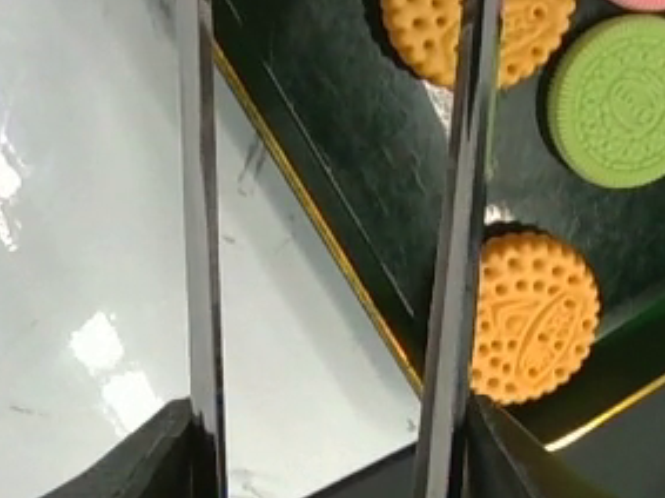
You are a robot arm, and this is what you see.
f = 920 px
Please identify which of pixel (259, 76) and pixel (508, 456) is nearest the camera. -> pixel (508, 456)
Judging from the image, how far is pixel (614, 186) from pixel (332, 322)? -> 8.4 centimetres
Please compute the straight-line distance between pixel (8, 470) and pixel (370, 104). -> 13.6 centimetres
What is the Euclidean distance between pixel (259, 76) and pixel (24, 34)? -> 5.5 centimetres
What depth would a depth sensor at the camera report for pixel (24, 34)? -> 21.5 centimetres
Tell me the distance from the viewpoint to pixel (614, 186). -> 24.5 centimetres
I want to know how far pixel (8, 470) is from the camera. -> 24.4 centimetres
